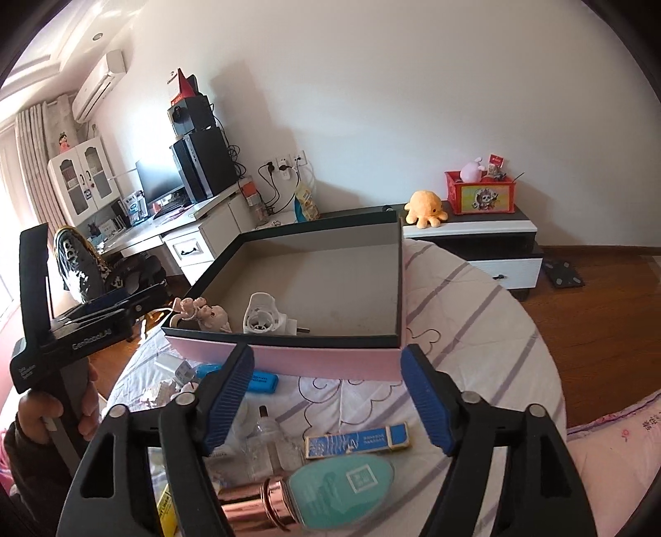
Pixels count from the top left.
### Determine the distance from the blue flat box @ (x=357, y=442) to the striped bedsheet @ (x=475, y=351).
13.2cm

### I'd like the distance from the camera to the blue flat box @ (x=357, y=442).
15.7cm

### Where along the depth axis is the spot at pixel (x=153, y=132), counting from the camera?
129.5cm

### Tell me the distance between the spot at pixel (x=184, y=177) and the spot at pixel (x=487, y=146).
157.7cm

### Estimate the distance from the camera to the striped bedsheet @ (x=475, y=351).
19.8cm

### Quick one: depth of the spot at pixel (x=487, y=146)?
96.6cm

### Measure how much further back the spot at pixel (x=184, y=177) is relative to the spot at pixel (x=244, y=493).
97.6cm

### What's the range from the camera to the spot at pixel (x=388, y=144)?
112.4cm

